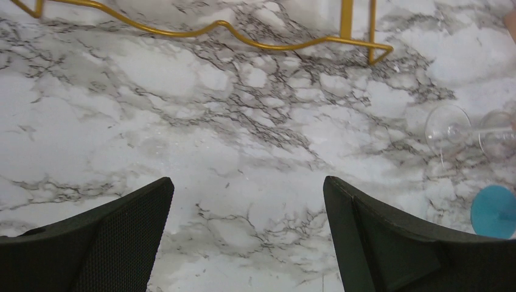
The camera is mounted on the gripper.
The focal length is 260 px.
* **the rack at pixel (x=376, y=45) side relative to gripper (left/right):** right
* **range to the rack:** 28.4 centimetres
